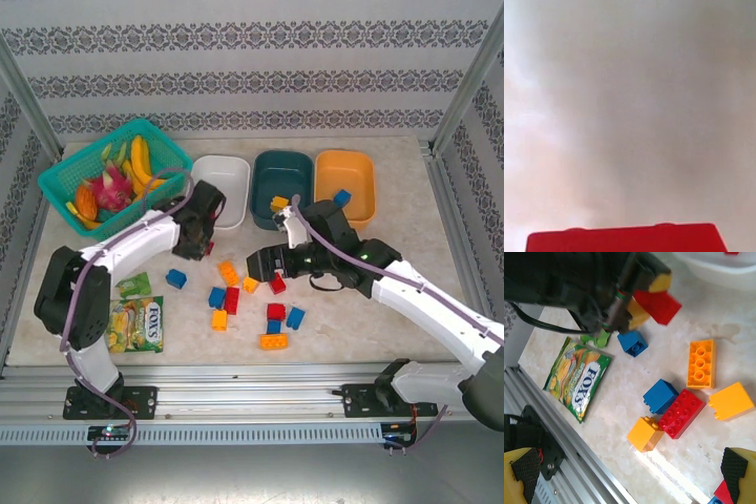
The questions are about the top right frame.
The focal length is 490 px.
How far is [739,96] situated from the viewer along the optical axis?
171 millimetres

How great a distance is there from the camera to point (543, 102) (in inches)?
5.89

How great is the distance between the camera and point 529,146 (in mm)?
151

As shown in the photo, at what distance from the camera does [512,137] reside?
0.488ft

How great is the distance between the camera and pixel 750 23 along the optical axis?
16.7 centimetres

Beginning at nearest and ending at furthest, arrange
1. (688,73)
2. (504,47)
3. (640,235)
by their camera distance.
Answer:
(640,235) → (504,47) → (688,73)

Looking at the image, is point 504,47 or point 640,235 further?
point 504,47

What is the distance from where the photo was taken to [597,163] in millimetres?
159

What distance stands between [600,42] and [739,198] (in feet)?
0.26

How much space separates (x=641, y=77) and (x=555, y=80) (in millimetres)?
28

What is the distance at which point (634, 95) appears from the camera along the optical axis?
0.521 feet

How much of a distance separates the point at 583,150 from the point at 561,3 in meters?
0.04

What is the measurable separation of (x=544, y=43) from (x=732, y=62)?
0.210ft

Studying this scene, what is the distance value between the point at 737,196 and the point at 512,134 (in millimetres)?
86

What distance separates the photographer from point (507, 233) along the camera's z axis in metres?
0.15

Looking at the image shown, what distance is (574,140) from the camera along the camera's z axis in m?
0.15

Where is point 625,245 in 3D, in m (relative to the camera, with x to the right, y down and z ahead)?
(-0.001, 0.018, 0.074)

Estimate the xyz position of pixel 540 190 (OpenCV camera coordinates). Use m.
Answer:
(-0.029, 0.021, 0.155)

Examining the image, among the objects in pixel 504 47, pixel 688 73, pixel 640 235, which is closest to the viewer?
pixel 640 235

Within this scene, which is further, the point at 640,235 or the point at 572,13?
the point at 572,13

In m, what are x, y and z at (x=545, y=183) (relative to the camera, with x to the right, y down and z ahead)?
(-0.027, 0.019, 0.155)

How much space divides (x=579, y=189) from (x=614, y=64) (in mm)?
42
